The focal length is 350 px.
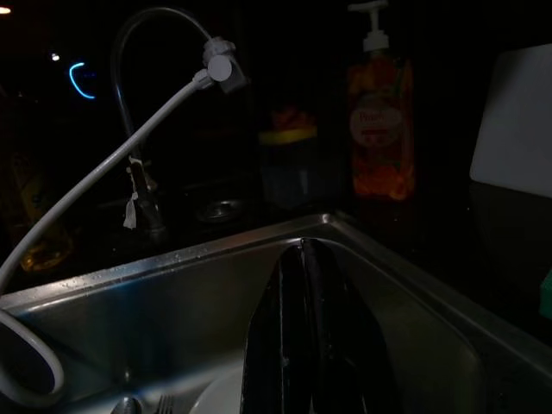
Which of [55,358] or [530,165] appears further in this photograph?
[530,165]

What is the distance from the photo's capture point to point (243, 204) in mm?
582

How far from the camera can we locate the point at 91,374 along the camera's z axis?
48.6 cm

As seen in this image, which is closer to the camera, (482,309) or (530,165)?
(482,309)

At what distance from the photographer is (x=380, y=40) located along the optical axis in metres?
0.468

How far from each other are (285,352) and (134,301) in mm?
473

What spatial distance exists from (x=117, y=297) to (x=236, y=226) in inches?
7.55

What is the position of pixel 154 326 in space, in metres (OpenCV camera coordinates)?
(-0.171, 0.177, 0.499)

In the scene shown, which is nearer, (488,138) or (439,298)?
(439,298)

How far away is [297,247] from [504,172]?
1.704ft

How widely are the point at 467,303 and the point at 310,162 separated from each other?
1.026 feet

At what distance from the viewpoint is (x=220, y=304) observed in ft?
1.695

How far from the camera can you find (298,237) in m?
0.526

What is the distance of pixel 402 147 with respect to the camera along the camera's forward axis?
48.6 centimetres

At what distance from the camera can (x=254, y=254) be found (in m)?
0.514

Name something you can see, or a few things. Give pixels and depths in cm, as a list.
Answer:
- basin (198, 297): 50.6 cm

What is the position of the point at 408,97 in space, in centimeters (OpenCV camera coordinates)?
(17.9, -14.0, 47.1)

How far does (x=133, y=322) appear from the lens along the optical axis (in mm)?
488
